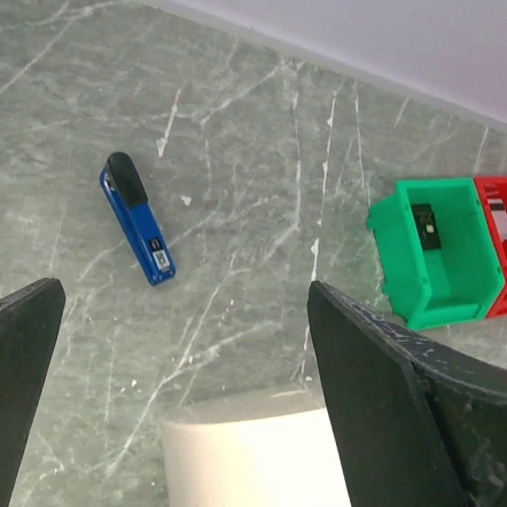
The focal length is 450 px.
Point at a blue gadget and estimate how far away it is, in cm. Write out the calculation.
Location: (119, 179)
Opposite edges: (109, 156), (166, 280)
Apparent size = √((166 − 109)² + (280 − 156)²) = 136 px
True size ≈ 15.0 cm
Distance = focal length × true size ÷ apparent size = 450 × 15.0 ÷ 136 = 49.6 cm
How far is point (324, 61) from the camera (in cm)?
67.4
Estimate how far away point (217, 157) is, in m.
0.585
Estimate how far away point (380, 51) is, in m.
0.656
